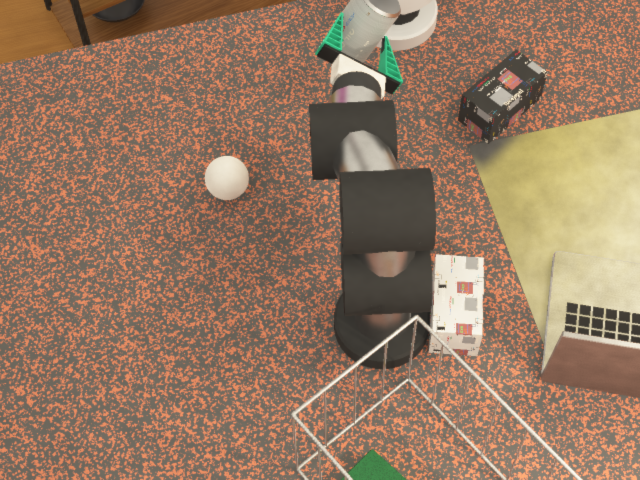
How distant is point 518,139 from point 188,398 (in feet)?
2.215

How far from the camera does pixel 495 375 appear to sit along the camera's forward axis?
5.389 feet

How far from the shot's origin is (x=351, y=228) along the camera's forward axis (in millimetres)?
1422

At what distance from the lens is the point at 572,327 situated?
5.457 ft

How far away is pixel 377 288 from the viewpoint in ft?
4.906

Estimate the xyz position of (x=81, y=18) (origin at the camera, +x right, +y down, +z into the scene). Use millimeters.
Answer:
(-517, -480, 2480)

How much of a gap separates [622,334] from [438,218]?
0.328 meters

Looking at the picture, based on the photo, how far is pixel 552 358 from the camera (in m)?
1.533

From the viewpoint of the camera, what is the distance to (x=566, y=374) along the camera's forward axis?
1583mm

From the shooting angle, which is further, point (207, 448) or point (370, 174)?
point (207, 448)

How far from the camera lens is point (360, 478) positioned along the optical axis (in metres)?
1.531

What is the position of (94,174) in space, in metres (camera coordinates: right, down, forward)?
(-0.360, -0.105, 1.826)

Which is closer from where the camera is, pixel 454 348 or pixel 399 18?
pixel 454 348

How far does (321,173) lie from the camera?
1.554 m

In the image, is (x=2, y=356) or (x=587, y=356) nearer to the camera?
(x=587, y=356)

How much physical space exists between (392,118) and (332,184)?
296 millimetres

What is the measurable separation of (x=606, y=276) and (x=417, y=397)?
34.4 centimetres
